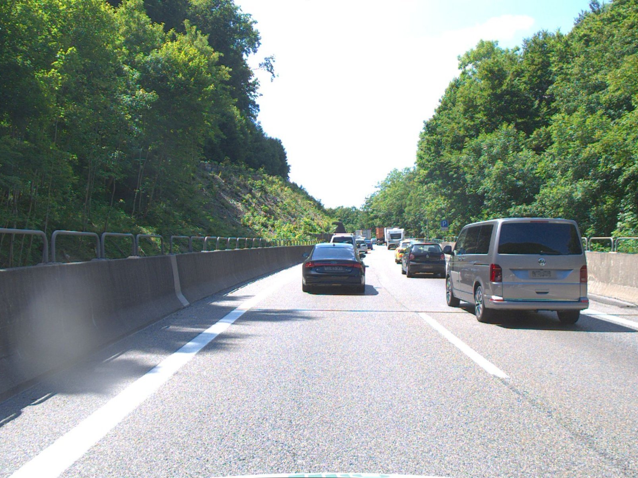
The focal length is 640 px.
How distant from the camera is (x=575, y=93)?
36917 millimetres

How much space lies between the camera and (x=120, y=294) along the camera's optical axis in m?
10.2

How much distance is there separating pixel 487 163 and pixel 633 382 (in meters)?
47.2

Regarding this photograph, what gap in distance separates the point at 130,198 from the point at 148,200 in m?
3.22

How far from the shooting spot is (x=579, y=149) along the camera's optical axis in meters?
32.2

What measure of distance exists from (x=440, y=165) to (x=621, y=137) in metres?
38.4

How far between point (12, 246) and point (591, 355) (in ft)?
137

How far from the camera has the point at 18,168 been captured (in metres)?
28.8

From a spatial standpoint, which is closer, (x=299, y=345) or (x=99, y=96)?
(x=299, y=345)

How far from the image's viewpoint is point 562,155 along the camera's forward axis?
116 ft

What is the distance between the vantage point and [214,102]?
66616 millimetres

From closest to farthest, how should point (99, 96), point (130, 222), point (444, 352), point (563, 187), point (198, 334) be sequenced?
point (444, 352)
point (198, 334)
point (563, 187)
point (99, 96)
point (130, 222)

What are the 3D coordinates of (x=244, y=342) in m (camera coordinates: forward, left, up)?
(9.60, 1.12, -1.48)

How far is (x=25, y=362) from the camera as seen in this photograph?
6.49 metres

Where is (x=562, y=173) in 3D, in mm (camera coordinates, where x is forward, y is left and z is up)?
(34947, -13129, 3378)

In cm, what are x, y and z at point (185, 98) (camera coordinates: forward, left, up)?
(5666, 1179, 1188)

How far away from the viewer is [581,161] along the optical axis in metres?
34.5

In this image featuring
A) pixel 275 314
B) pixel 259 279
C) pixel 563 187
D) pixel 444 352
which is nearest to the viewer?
pixel 444 352

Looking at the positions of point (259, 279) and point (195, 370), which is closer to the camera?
point (195, 370)

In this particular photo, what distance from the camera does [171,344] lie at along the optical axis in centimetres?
922

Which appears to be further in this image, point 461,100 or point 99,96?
point 461,100

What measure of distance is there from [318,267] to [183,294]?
4.77 m

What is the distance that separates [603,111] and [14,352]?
31.6 m
